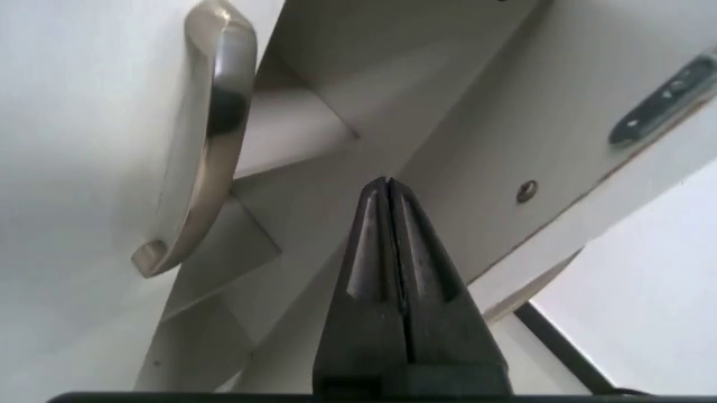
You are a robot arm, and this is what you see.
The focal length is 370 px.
The camera sees the surface at (251, 203) at a depth of 56cm.
The surface at (259, 246) has a depth from the camera of 55cm.
The surface at (207, 263) has a depth from the camera of 49cm.
The camera depth at the surface at (195, 377) is 58cm.
distance from the surface at (259, 246) to the surface at (207, 263) is roughly 8cm
Straight-line distance, the surface at (195, 377) to the surface at (251, 203): 30cm.
